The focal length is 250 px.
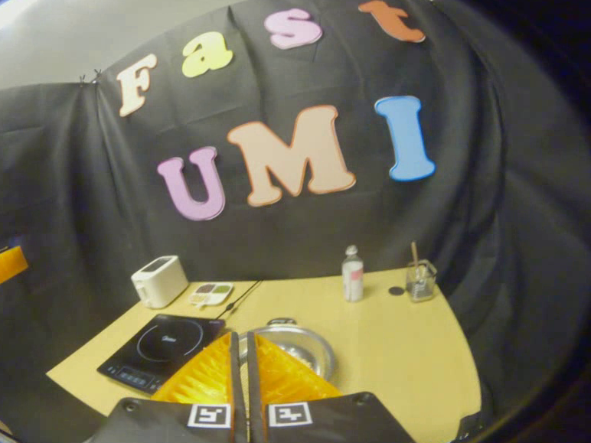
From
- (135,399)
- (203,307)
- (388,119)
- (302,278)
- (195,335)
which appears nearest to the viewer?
(135,399)

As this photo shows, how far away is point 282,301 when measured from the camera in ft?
2.631

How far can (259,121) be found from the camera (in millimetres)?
773

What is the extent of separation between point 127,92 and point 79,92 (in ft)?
1.228

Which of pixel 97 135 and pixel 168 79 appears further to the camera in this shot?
pixel 97 135

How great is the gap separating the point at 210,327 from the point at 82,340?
0.740 meters

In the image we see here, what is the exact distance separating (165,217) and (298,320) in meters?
0.742

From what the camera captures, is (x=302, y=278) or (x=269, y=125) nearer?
(x=269, y=125)

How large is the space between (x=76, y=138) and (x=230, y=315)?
46.14 inches

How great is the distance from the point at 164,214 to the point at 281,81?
2.571ft

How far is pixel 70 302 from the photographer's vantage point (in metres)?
0.666

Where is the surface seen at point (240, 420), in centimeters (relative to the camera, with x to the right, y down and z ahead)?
(-1.3, 7.7, 5.6)

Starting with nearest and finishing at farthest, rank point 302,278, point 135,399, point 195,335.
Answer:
point 135,399 → point 195,335 → point 302,278

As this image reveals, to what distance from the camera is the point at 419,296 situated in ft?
2.128

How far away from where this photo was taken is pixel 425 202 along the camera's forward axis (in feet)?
2.523

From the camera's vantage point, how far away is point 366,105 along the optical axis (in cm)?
70.0

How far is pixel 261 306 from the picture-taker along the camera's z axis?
30.80 inches

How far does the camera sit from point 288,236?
0.895 meters

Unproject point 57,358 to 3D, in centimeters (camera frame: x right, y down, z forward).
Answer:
(-96.3, 67.5, 50.2)

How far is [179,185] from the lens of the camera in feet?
2.965

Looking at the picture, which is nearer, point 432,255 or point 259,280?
point 432,255

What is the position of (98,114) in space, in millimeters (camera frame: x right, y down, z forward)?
(-967, -675, 856)

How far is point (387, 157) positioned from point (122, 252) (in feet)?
4.096
